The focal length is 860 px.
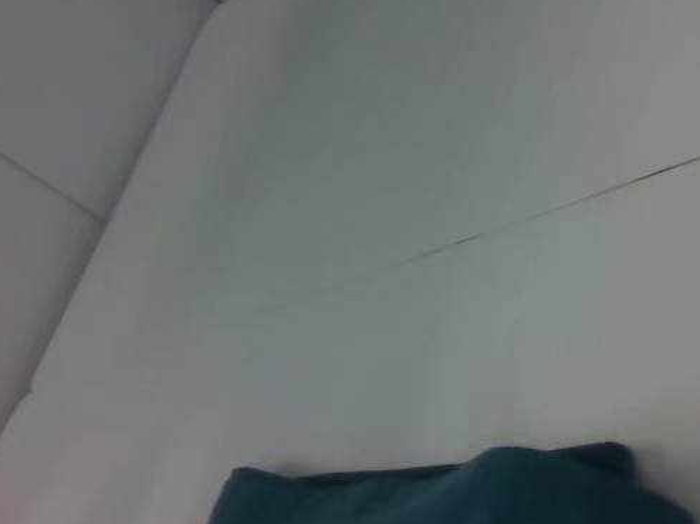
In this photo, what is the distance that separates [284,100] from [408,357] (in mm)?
407

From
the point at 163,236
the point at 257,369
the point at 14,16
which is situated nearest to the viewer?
the point at 257,369

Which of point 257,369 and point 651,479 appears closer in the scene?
point 651,479

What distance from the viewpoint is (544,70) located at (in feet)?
1.66

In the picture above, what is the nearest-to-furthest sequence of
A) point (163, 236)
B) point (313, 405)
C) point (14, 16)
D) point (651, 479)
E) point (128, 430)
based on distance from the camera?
point (651, 479), point (313, 405), point (128, 430), point (163, 236), point (14, 16)

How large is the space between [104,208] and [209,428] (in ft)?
1.76

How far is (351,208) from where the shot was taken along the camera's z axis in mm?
585

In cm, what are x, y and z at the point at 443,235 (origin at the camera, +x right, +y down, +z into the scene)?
(5.3, -1.5, 48.7)

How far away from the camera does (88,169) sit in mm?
1027

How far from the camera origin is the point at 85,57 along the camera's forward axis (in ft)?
3.44

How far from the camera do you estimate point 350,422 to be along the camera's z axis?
456 millimetres

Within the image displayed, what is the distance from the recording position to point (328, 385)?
19.28 inches

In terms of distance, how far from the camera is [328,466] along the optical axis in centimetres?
44.8

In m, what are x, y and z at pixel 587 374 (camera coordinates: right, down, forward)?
(0.098, 0.046, 0.358)

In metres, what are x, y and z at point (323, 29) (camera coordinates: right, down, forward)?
(-0.026, -0.223, 0.822)

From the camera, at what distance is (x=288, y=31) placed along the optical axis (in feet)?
2.93

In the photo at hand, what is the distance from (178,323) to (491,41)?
329 millimetres

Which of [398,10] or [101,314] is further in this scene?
[101,314]

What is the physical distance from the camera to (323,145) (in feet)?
2.21

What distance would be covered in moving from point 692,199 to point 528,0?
0.24 m

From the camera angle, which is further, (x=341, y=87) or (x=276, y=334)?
(x=341, y=87)

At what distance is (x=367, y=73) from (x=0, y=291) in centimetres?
49.0

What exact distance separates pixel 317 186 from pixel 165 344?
0.18 m
